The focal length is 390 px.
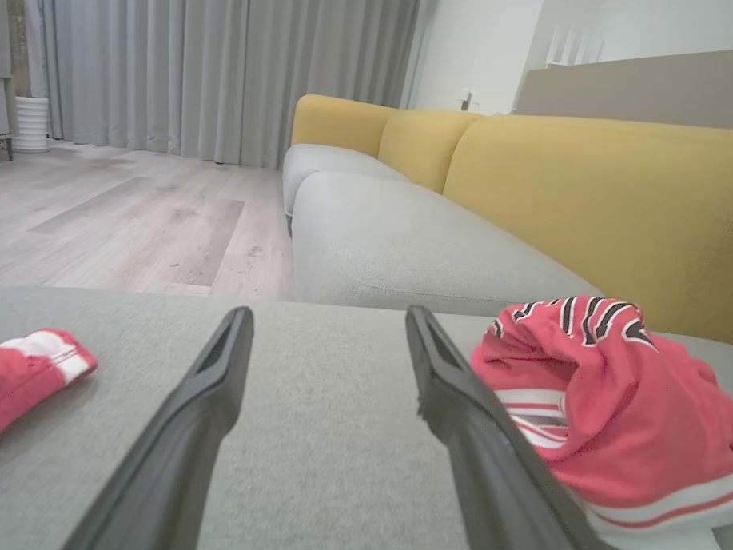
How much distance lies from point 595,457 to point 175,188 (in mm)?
2475

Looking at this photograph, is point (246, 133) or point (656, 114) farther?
point (246, 133)

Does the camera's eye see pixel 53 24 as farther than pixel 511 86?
Yes

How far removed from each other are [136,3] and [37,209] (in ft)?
7.604

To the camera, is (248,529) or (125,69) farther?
(125,69)

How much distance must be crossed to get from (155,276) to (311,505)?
1.187 m

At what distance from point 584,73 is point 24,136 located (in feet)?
10.481

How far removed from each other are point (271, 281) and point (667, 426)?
1219 millimetres

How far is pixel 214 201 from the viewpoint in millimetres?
2141

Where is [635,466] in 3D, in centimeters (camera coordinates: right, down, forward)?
(13.3, 9.5, 20.0)

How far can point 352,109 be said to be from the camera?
2686 millimetres

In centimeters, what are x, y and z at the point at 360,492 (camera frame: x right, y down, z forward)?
(-0.3, 12.2, 21.5)

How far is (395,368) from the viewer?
33.2 cm

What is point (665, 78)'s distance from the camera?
1.141 metres

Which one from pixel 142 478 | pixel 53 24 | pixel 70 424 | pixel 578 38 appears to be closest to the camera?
pixel 142 478

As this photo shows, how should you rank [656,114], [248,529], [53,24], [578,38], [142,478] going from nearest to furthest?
[142,478] → [248,529] → [656,114] → [578,38] → [53,24]

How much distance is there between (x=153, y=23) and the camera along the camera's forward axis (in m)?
2.954

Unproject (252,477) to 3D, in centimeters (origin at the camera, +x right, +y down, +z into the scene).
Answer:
(-6.3, 11.3, 20.8)

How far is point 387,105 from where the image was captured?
3.579 metres

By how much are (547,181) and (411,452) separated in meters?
1.019

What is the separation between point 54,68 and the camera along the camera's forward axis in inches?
113.56

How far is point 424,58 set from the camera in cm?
306.6

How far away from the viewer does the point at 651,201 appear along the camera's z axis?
795 mm
